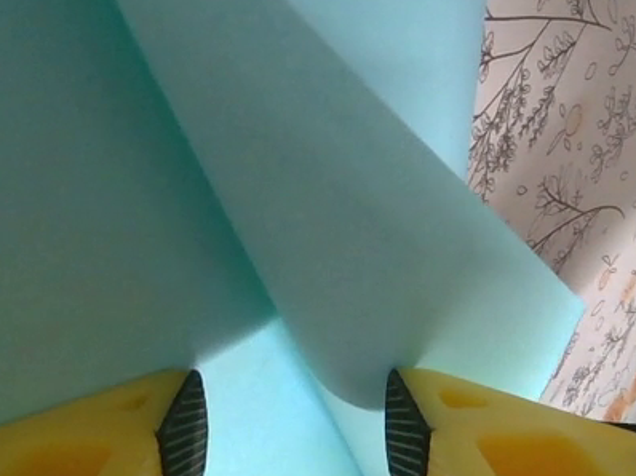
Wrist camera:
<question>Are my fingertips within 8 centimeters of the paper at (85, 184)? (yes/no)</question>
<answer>yes</answer>
